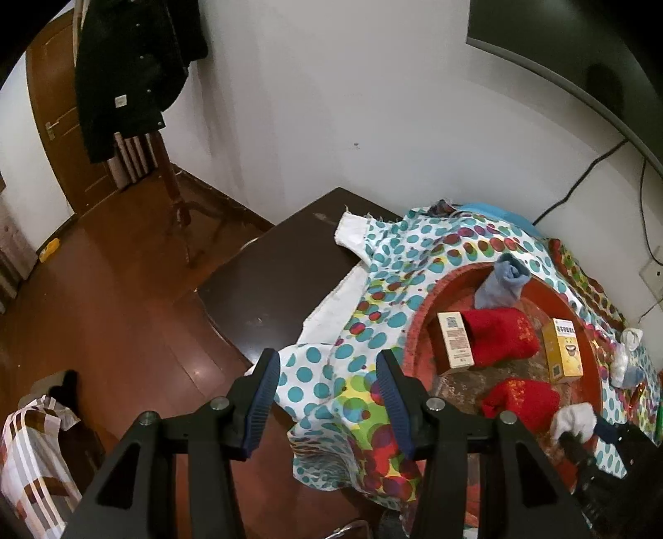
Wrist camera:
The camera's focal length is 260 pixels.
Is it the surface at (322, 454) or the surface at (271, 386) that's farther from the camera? The surface at (322, 454).
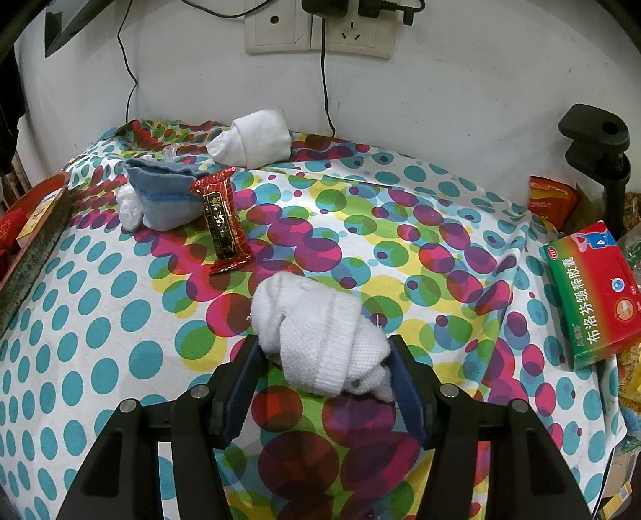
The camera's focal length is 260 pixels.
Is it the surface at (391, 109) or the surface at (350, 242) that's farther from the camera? The surface at (391, 109).
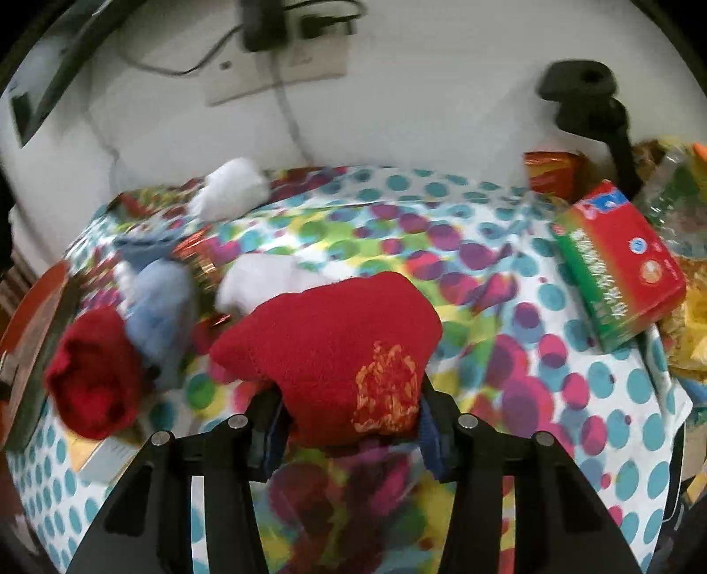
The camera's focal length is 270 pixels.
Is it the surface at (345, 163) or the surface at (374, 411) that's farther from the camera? The surface at (345, 163).
